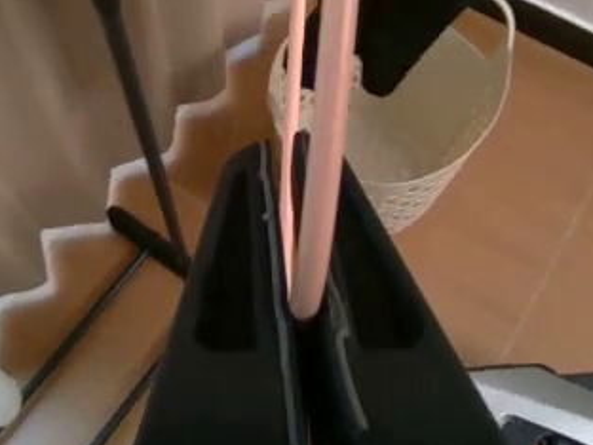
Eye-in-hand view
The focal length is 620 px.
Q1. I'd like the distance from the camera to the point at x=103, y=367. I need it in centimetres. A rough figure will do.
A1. Approximately 115 centimetres.

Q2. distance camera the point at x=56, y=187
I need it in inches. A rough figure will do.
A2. About 42 inches.

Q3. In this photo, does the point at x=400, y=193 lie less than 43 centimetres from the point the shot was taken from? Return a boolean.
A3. false

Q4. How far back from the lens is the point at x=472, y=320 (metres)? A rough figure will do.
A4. It's 1.23 metres away.

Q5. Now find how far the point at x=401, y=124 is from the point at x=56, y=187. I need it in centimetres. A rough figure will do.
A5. My estimate is 72 centimetres.

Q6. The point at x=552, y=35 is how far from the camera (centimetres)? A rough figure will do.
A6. The depth is 150 centimetres.

